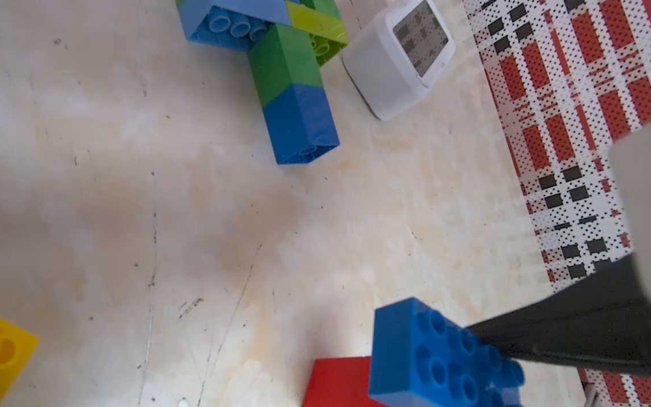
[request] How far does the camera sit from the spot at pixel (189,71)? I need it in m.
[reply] 0.231 meters
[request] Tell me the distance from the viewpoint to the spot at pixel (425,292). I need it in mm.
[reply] 354 millimeters
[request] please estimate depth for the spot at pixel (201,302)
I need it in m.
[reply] 0.190 meters
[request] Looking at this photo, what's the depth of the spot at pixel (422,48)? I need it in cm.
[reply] 37.7 centimeters
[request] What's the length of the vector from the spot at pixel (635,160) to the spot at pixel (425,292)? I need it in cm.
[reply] 29.7 centimeters
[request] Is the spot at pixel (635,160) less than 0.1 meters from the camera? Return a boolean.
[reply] true
